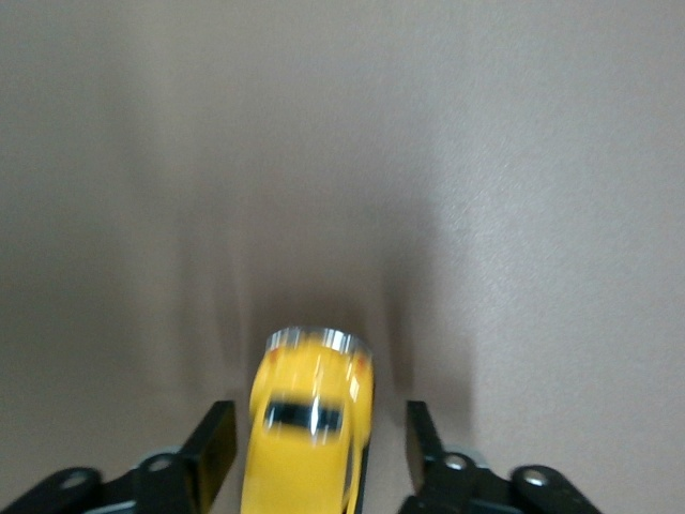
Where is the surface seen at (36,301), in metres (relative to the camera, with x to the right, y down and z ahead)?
(-0.134, 0.017, 0.178)

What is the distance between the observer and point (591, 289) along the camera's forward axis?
6.02 inches

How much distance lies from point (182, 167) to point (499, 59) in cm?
12.9

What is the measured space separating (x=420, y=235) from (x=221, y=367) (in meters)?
0.097

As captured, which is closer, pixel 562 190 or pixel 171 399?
pixel 562 190

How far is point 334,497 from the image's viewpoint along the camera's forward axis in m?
0.128

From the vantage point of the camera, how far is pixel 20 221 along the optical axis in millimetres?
176

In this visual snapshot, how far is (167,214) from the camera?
0.554 ft

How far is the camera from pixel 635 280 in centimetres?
15.1

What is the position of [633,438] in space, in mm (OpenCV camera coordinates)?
(108, 66, 154)

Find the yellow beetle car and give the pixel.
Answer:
(311,422)

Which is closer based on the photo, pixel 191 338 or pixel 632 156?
pixel 632 156

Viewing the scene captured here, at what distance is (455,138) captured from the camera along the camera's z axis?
155 mm

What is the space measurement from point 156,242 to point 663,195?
0.637ft

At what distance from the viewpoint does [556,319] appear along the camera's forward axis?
155mm

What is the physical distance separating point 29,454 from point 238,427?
0.098m

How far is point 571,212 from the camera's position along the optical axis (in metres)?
0.152
